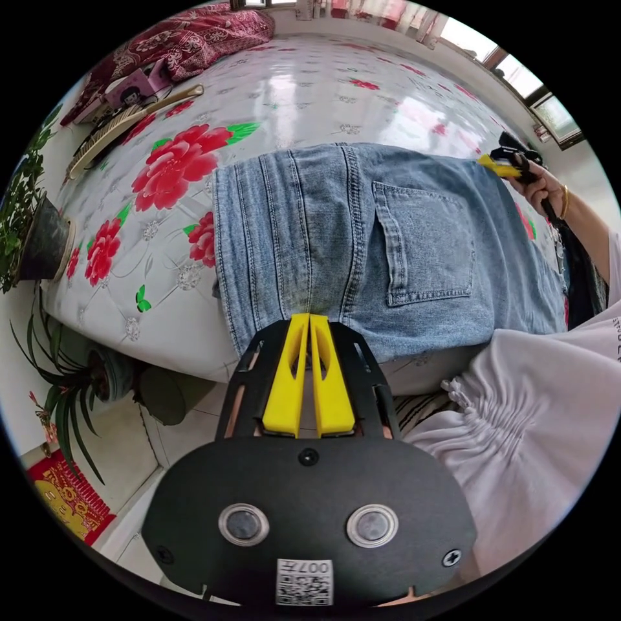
From where the picture was taken, the point at (257, 314) is about 5.1 inches away.
The distance from the camera to the point at (434, 291) is 5.3 inches.
Between the point at (434, 291) and the point at (171, 247), the distance is 10.6 inches.
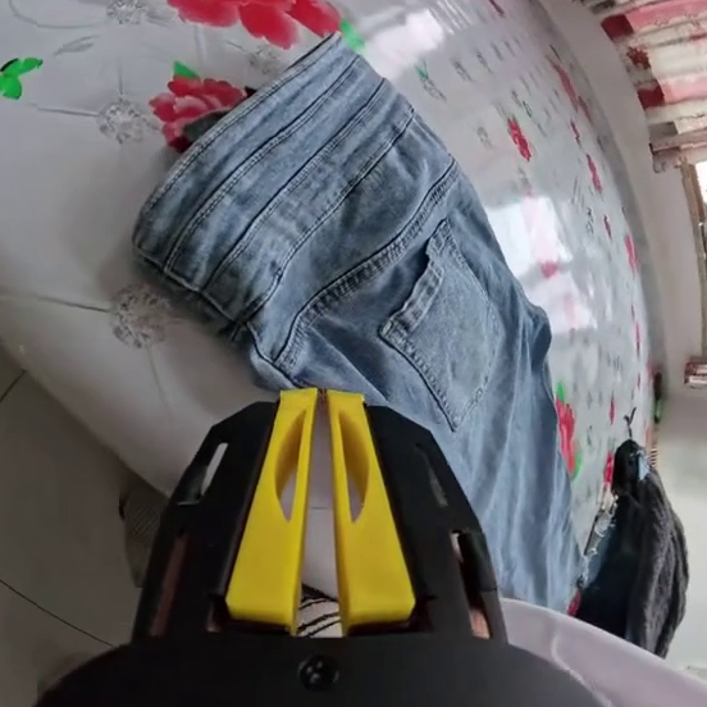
From where the picture was taken, the point at (108, 319) is about 5.4 inches away.
The distance from the camera to the point at (388, 538) is 2.7 inches.
Between the point at (351, 153) and the point at (108, 319), the distance is 5.5 inches.
